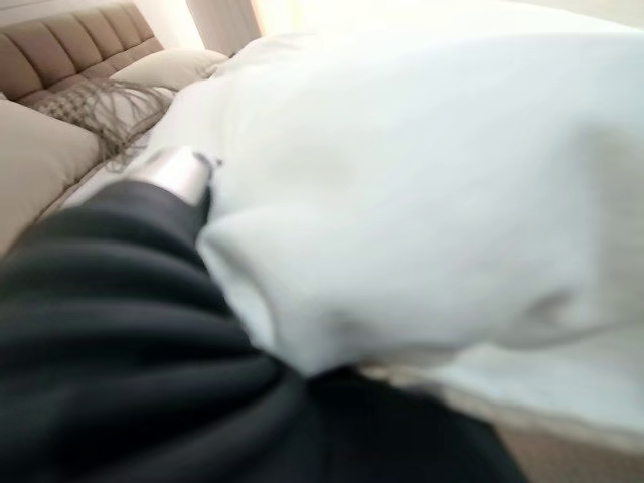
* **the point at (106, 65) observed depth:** 1247 mm
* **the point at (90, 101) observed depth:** 856 mm
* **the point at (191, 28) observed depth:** 2079 mm
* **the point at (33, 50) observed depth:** 975 mm
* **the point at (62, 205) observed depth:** 659 mm
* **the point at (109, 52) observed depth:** 1270 mm
